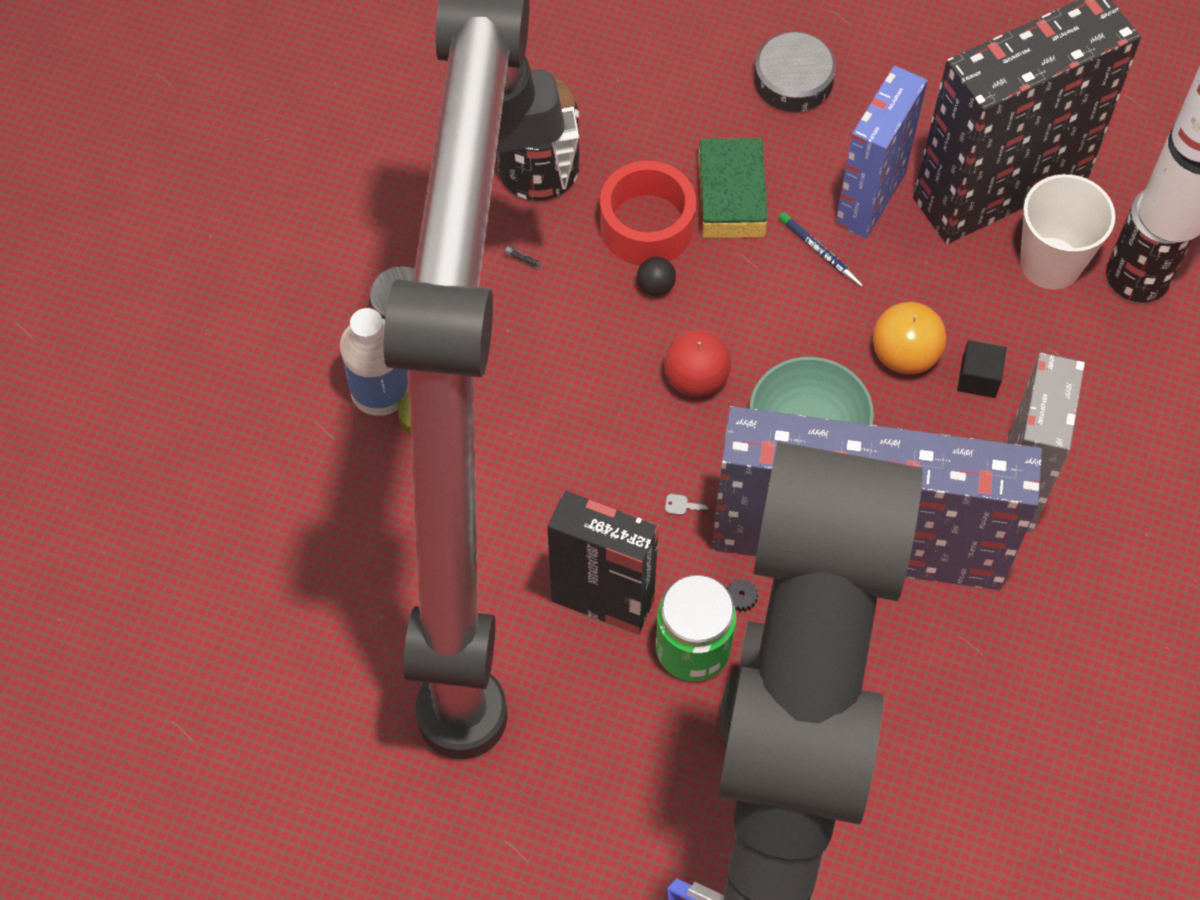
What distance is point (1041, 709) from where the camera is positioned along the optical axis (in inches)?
75.17

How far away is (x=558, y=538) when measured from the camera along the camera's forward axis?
5.955 feet

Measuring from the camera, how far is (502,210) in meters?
2.15

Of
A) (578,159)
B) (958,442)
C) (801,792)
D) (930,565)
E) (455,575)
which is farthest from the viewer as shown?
(578,159)

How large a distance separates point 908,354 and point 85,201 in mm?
861

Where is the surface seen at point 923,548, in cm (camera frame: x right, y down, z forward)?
(29.6, 9.0, 190.3)

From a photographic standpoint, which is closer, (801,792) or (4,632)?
(801,792)

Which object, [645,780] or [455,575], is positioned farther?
[645,780]

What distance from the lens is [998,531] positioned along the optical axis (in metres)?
1.85

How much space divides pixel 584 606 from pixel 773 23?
2.360ft

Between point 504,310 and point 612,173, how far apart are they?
0.650ft

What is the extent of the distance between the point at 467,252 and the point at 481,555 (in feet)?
1.78

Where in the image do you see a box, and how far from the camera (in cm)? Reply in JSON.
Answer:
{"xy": [1022, 114], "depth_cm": 196.8}

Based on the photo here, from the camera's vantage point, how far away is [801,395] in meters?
2.05

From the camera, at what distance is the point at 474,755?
74.05 inches

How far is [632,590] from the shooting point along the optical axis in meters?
1.85

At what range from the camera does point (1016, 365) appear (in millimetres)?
2069

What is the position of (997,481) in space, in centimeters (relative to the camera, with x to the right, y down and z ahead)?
(34.4, 2.7, 180.0)

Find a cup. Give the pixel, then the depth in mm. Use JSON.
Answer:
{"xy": [1063, 224], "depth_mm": 2111}
